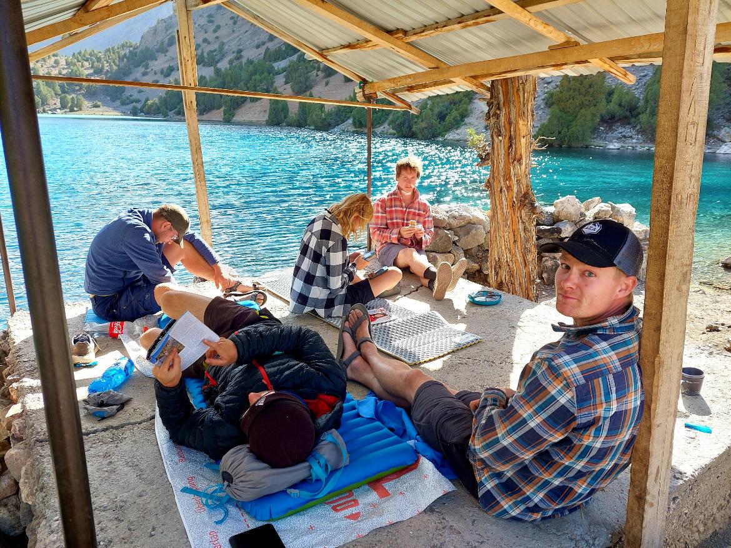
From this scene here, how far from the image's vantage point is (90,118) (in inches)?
2346

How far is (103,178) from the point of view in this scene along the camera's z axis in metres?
22.2

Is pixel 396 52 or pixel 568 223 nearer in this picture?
pixel 396 52

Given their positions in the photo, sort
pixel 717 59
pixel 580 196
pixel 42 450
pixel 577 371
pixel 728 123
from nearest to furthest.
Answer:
pixel 577 371
pixel 42 450
pixel 717 59
pixel 580 196
pixel 728 123

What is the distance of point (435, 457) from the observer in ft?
7.98

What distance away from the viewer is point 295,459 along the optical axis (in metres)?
2.10

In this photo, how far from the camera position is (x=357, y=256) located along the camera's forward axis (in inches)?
187

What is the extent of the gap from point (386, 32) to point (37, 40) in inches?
99.3

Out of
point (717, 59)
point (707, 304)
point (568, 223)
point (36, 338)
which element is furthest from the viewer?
point (568, 223)

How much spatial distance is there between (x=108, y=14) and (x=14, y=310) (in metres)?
2.53

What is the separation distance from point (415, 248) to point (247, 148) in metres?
29.8

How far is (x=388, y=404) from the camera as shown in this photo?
2.85m

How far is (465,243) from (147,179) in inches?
680

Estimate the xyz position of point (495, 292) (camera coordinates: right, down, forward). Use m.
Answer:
(1.14, 0.16, 4.77)

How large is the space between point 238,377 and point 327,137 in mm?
39679

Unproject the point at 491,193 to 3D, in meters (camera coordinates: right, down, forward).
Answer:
(1.40, -0.90, 6.03)

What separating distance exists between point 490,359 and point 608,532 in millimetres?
1517

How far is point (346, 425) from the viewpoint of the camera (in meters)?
2.61

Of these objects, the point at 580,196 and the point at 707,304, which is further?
the point at 580,196

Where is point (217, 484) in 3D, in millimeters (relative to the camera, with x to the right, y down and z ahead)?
(-614, 876, 2256)

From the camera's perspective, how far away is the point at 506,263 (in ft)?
20.1

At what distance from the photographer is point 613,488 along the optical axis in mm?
2416

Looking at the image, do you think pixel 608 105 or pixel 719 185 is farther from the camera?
pixel 608 105
